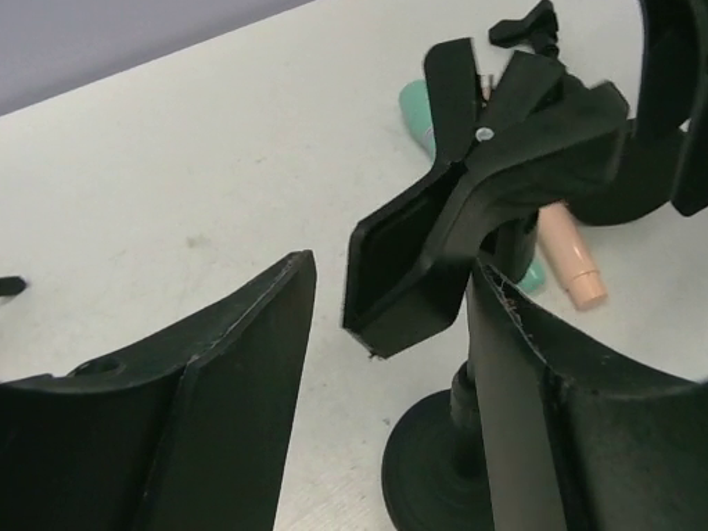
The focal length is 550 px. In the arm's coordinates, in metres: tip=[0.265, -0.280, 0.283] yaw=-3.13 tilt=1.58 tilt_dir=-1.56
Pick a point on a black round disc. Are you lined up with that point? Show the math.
Black round disc: pixel (428, 497)
Spot straight below the gripper: (387, 267)
Gap right in the picture ≈ 0.028 m
Gap up in the picture ≈ -0.005 m
Picture right, in the arm's axes = (cos(yaw), sin(yaw)) = (cos(-3.13), sin(-3.13)) = (-1.000, -0.012)
Picture up, in the arm's axes = (-sin(yaw), cos(yaw)) = (0.012, -1.000)
Move = gap right × picture right + gap up × picture up = 0.028 × (-1.000, -0.012) + (-0.005) × (0.012, -1.000) = (-0.028, 0.005) m
Goal = tip + move = (0.265, -0.280) + (-0.028, 0.005) = (0.237, -0.275) m
Length of the move = √((-0.028)² + 0.005²) = 0.028 m
Lined up (within 0.02 m)? 0.028 ≥ 0.02, so no
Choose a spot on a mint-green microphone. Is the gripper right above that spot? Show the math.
Mint-green microphone: pixel (413, 97)
Spot straight below the gripper: (387, 267)
Gap right in the picture ≈ 0.013 m
Gap up in the picture ≈ 0.337 m
Picture right, in the arm's axes = (cos(yaw), sin(yaw)) = (cos(-3.13), sin(-3.13)) = (-1.000, -0.012)
Picture up, in the arm's axes = (-sin(yaw), cos(yaw)) = (0.012, -1.000)
Move = gap right × picture right + gap up × picture up = 0.013 × (-1.000, -0.012) + 0.337 × (0.012, -1.000) = (-0.009, -0.337) m
Goal = tip + move = (0.265, -0.280) + (-0.009, -0.337) = (0.256, -0.617) m
Length of the move = √((-0.009)² + (-0.337)²) = 0.337 m
Lined up (within 0.02 m)? 0.337 ≥ 0.02, so no
